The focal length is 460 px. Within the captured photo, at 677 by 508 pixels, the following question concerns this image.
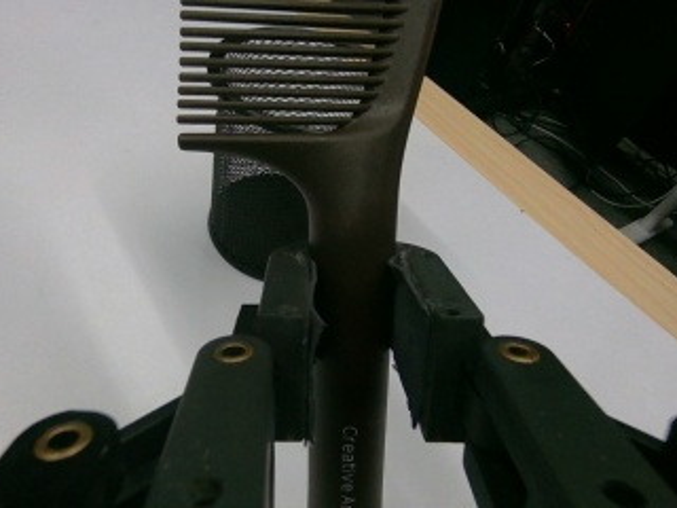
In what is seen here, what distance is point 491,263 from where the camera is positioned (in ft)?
0.961

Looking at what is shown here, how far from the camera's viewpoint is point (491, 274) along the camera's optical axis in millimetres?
287

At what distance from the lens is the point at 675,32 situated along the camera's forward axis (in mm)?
1305

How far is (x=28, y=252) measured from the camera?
8.66 inches

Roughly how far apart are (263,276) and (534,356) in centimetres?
18.2

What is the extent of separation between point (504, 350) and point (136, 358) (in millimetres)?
175

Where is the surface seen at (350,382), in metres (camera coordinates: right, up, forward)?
(0.002, -0.027, 0.096)

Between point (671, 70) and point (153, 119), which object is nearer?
point (153, 119)

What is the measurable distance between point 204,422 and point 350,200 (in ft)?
0.163

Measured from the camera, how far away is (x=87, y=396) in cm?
18.4

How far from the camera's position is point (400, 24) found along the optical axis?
8.8 centimetres

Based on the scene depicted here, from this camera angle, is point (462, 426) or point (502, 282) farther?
point (502, 282)

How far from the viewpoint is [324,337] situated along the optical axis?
0.095m

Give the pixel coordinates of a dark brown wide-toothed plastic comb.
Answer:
[331,128]

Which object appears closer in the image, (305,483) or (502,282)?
(305,483)

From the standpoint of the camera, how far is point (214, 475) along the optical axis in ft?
0.156

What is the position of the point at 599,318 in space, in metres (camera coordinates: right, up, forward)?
(0.156, -0.039, 0.283)

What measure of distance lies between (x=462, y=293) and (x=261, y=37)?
59 mm
